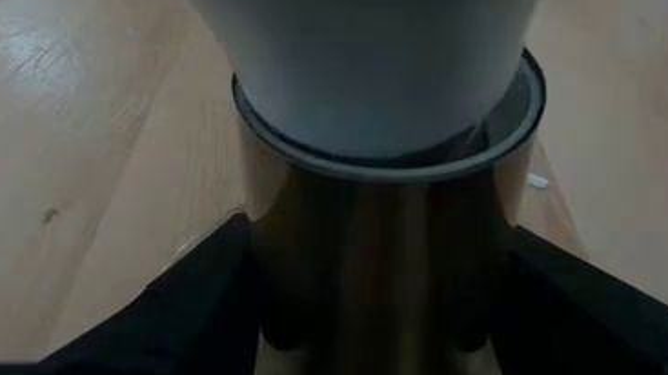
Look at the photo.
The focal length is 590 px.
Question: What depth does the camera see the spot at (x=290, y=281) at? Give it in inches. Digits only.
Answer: 3.3

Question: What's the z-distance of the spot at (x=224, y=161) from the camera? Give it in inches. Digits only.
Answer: 7.3

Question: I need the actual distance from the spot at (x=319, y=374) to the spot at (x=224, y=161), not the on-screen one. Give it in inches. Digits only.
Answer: 4.1

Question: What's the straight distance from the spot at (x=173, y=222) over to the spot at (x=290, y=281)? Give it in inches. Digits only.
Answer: 3.6

